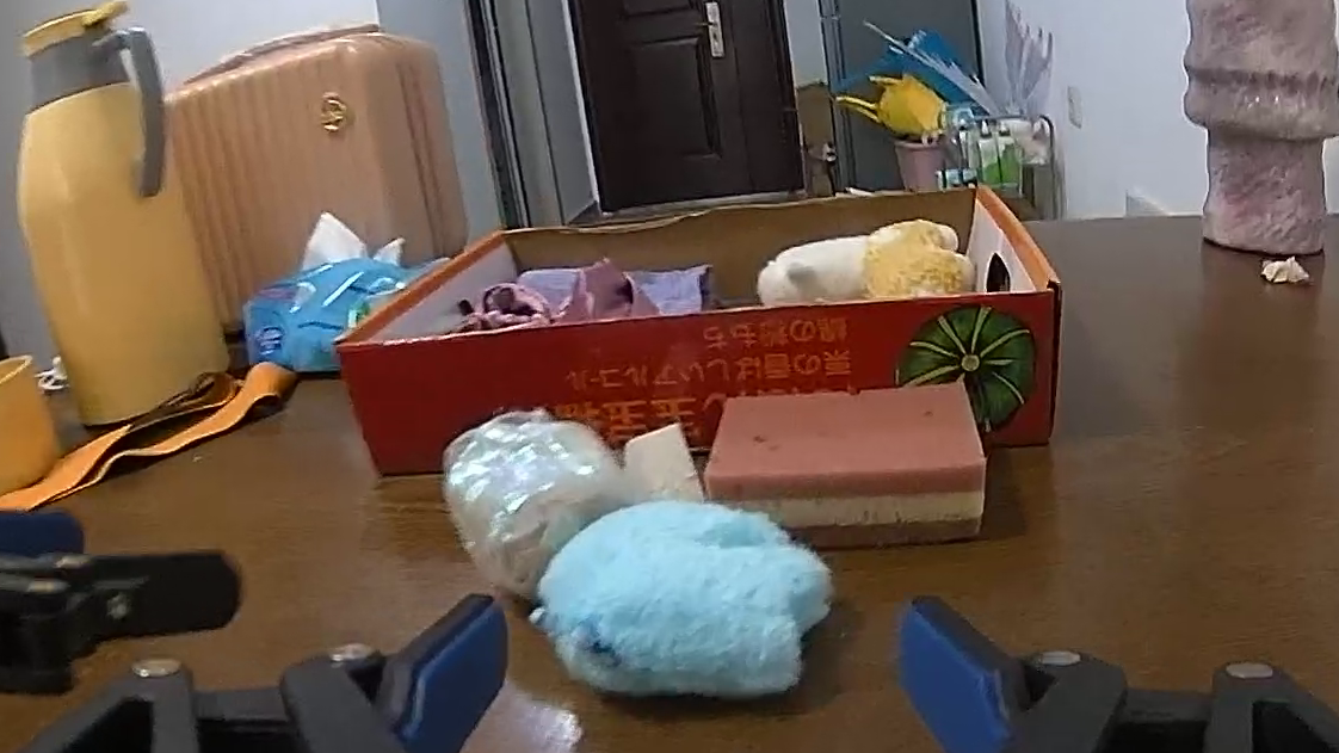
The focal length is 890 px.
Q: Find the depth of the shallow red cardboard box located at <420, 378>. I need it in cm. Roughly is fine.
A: It's roughly 39 centimetres from the lens.
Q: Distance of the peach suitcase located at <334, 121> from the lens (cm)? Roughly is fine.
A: I'd say 63 centimetres.
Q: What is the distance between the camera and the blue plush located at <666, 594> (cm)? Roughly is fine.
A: It's about 24 centimetres away.
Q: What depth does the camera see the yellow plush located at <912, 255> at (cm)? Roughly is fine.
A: Estimated at 46 centimetres.
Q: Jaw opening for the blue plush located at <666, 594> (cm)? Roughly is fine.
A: My estimate is 9 centimetres.
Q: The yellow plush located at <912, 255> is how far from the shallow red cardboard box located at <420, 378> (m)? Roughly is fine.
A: roughly 0.26 metres
